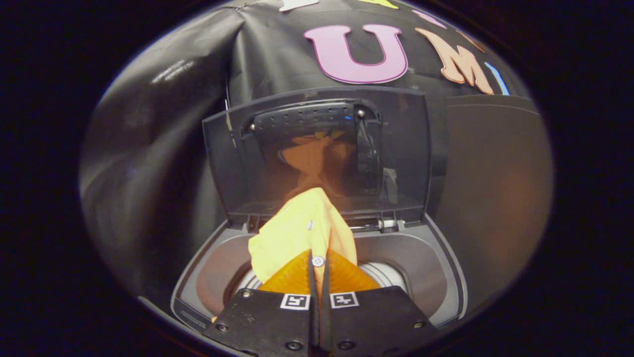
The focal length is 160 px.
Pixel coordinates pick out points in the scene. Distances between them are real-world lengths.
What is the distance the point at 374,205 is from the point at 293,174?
138 millimetres

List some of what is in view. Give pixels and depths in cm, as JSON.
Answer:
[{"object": "washer", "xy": [436, 267], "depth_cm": 14.5}]

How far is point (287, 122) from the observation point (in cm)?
19.5

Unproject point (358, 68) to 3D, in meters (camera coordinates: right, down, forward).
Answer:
(0.103, -0.373, 0.332)

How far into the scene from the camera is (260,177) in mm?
245

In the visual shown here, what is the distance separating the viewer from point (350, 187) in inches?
9.45

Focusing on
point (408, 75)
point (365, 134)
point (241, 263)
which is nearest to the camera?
point (365, 134)

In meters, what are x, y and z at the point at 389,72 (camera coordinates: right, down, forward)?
(0.191, -0.363, 0.316)

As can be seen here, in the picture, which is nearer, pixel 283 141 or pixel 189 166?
pixel 283 141

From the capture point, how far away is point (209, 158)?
235 millimetres

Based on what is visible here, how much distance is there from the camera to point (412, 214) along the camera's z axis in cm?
24.1

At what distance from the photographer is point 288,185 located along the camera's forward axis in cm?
24.8

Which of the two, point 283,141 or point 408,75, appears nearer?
point 283,141

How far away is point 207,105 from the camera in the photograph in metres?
0.312

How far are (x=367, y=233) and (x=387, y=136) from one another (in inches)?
6.69

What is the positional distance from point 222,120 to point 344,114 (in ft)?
0.615

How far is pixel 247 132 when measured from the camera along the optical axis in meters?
0.210

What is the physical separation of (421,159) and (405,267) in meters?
0.190
